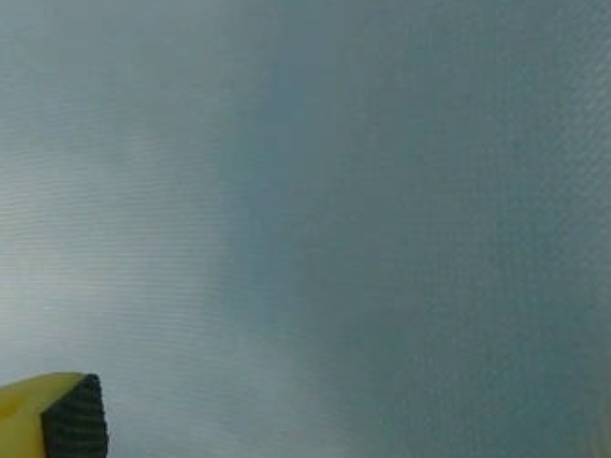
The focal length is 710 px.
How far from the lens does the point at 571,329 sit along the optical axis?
0.225 feet

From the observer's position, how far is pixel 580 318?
6.8cm

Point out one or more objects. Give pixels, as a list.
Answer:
- cloth [270,79]

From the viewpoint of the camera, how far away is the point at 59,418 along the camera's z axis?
3.29 inches

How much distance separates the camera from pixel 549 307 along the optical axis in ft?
0.229

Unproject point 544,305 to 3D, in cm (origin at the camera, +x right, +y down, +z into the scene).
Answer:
(2.3, 0.7, 7.0)

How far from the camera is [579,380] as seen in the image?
7.0cm

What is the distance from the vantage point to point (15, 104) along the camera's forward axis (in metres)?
0.134

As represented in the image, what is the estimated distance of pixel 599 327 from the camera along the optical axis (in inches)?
2.64

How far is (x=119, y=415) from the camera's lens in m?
0.140

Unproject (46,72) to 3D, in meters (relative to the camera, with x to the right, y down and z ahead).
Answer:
(-0.048, -0.029, 0.130)
